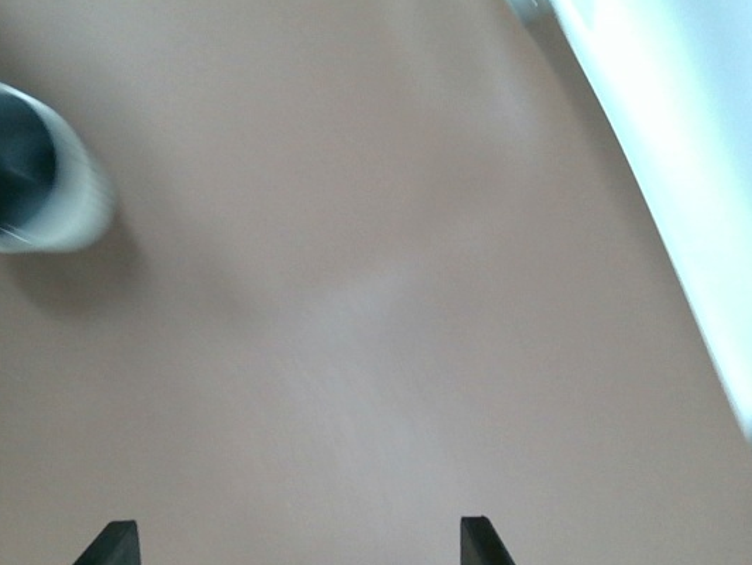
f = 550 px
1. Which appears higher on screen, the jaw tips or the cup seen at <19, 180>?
the cup seen at <19, 180>
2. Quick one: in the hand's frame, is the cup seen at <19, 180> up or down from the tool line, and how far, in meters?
up by 0.134
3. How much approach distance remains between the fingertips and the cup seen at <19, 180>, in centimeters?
21.5
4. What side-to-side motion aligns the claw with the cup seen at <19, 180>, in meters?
left by 0.199
